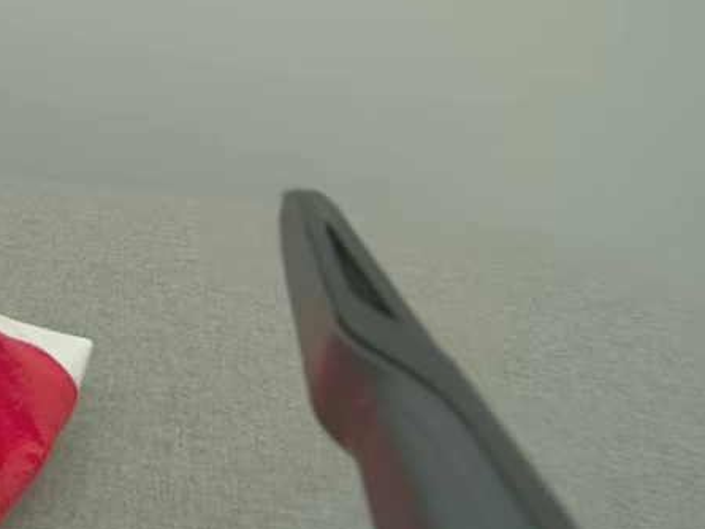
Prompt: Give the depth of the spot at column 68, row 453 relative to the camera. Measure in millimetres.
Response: 265 millimetres.

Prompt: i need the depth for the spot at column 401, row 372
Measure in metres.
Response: 0.085 metres.

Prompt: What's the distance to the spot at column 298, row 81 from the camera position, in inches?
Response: 27.2 inches.

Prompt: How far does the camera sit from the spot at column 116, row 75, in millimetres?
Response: 658 millimetres.

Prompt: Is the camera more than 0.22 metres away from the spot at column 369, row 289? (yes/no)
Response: No.

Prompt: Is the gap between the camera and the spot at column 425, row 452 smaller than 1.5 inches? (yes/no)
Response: No.

